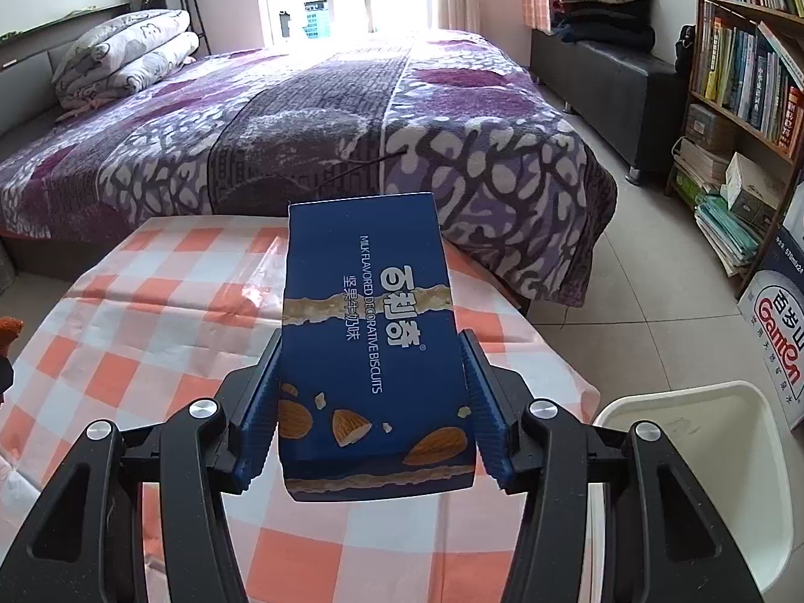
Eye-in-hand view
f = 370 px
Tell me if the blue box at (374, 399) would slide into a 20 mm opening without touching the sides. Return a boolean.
false

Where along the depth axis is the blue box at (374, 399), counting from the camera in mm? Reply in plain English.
The blue box at (374, 399) is at a depth of 97 mm.

